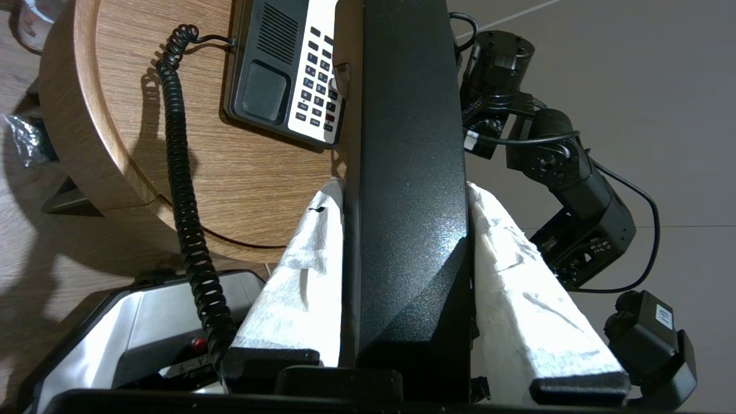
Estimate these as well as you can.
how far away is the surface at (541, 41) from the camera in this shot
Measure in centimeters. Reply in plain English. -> The depth of the surface at (541, 41) is 84.5 cm.
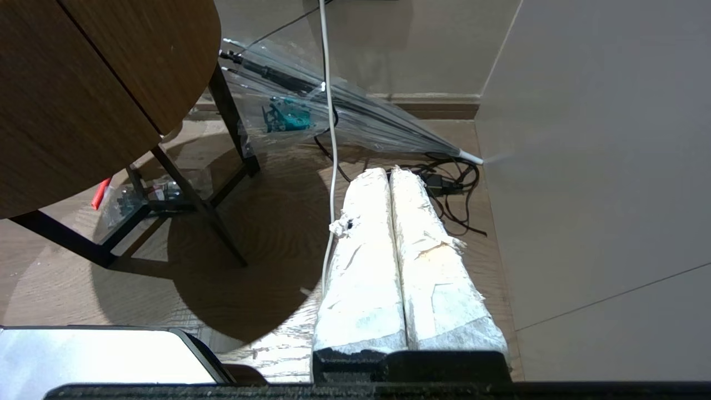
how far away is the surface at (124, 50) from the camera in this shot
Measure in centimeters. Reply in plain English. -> The depth of the surface at (124, 50) is 26.8 cm.
